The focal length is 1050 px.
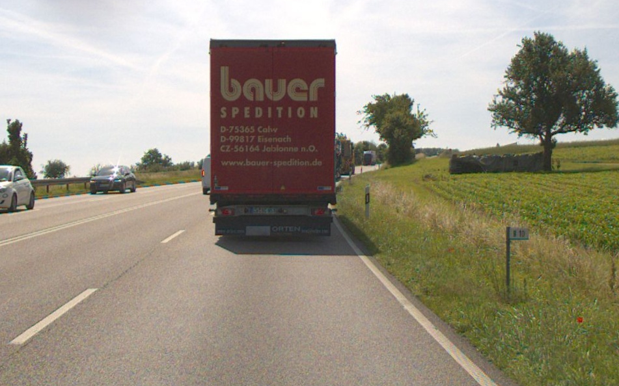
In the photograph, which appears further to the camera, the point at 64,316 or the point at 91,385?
the point at 64,316

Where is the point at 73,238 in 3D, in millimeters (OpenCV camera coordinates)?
(-5056, 918, 22350)

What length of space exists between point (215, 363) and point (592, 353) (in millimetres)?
2851

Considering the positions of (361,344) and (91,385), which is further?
(361,344)

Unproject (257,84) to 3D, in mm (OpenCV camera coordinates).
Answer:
(-1036, -2061, 20761)

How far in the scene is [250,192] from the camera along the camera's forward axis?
20.8 metres

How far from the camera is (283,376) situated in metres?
7.75

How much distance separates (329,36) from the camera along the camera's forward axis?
20772mm

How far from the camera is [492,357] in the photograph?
866cm

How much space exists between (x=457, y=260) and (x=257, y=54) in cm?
657

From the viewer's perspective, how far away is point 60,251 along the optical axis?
19113mm

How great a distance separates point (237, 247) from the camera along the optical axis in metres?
19.9

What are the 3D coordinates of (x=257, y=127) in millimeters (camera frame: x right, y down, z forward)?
(-1039, -1241, 20798)

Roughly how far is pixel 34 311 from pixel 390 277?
5462mm

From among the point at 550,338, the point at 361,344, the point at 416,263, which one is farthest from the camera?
the point at 416,263

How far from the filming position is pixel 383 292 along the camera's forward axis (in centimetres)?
1297

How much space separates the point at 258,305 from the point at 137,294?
173 cm

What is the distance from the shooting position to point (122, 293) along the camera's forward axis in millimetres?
12622

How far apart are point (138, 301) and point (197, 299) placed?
673mm

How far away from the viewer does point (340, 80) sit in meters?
20.9

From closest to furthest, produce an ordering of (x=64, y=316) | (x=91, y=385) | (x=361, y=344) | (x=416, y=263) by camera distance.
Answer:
1. (x=91, y=385)
2. (x=361, y=344)
3. (x=64, y=316)
4. (x=416, y=263)

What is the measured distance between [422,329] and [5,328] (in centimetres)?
394
